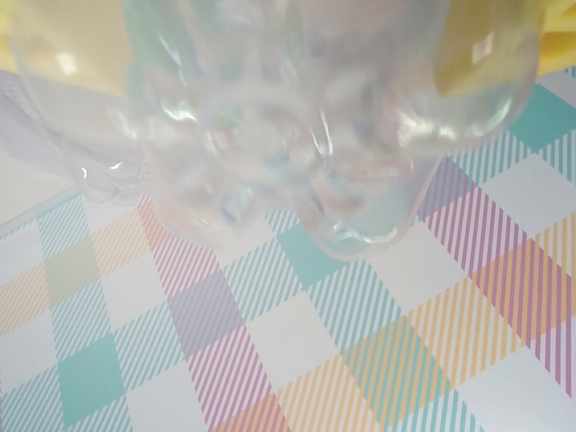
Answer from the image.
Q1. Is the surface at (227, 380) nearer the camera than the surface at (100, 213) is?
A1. yep

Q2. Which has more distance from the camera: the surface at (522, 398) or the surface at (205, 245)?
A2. the surface at (205, 245)

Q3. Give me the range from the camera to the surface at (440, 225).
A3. 44.5 cm

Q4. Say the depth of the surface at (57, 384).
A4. 47.0 cm

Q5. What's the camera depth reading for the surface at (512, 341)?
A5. 37.1 cm

